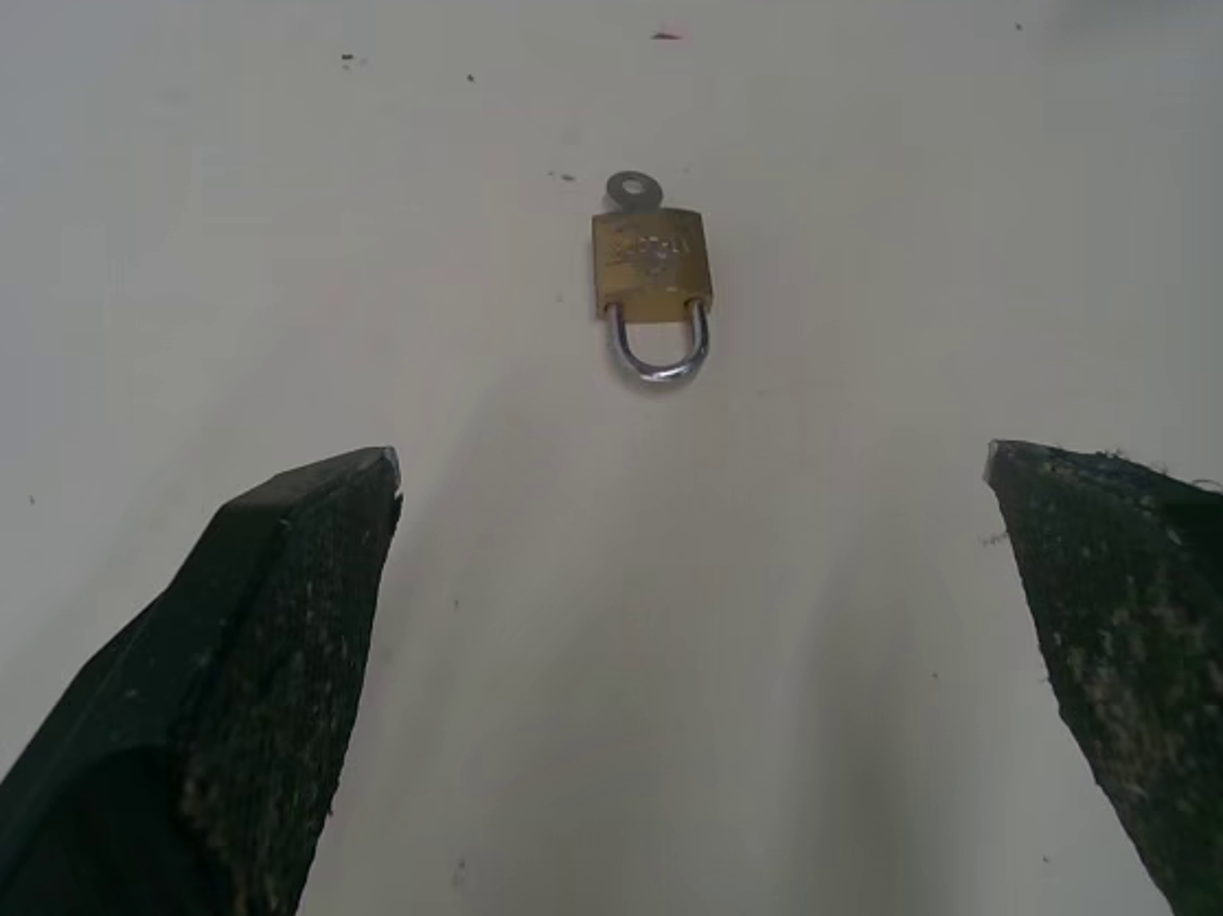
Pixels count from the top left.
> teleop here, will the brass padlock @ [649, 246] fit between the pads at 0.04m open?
Yep
